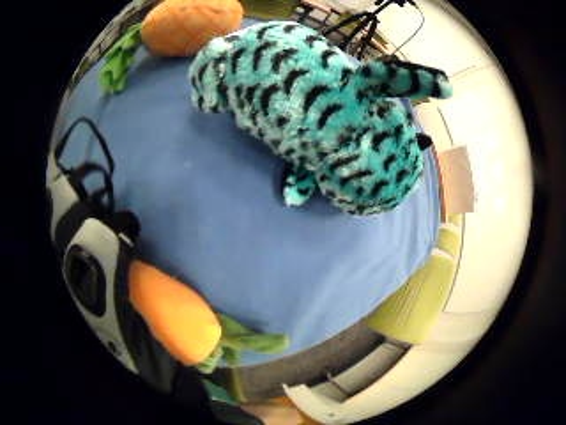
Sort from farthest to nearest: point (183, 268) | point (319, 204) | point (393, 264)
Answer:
point (393, 264) → point (319, 204) → point (183, 268)

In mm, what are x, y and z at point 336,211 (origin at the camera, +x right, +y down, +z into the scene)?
(41, 6, 108)

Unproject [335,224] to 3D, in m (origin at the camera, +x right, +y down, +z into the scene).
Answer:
(0.040, 0.016, 0.107)

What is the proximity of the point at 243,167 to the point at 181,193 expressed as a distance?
0.142ft

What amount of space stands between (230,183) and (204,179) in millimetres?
17

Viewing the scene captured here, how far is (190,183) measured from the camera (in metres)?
0.071

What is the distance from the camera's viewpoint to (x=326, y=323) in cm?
10.1

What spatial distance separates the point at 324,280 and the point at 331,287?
0.042 feet

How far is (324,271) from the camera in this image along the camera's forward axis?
10.0 cm

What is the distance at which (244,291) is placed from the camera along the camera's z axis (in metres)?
0.078

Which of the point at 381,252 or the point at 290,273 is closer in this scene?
the point at 290,273

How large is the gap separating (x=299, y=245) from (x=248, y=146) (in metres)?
0.079

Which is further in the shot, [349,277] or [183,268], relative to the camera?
[349,277]

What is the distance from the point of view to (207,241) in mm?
73

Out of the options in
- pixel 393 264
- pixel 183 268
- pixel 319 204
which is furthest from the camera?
pixel 393 264

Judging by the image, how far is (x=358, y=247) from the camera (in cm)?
11.6

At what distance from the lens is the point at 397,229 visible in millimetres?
148

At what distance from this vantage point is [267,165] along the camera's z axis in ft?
0.296

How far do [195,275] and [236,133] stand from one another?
10.0 centimetres

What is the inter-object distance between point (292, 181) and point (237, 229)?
0.153 ft

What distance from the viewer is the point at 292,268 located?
0.298 feet

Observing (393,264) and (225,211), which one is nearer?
(225,211)

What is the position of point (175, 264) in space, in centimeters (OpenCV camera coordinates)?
(-7.3, 3.9, 6.5)
